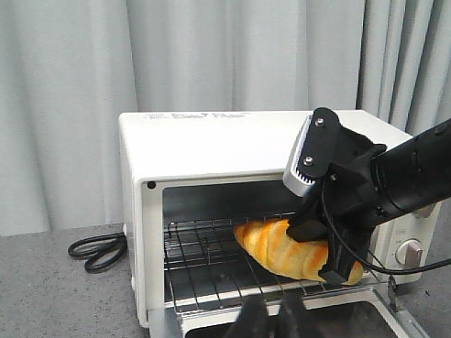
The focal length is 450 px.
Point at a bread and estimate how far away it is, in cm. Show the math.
Pixel: (291, 258)
Edges: (276, 273), (284, 219)
Size in pixels = √((284 - 276)² + (273 - 219)²) = 55 px
Actual size ≈ 6.0 cm
Distance = focal length × actual size / size in pixels = 450 × 6.0 / 55 = 49.1 cm
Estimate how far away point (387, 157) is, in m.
0.363
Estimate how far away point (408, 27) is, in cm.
81.3
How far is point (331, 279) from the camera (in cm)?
39.9
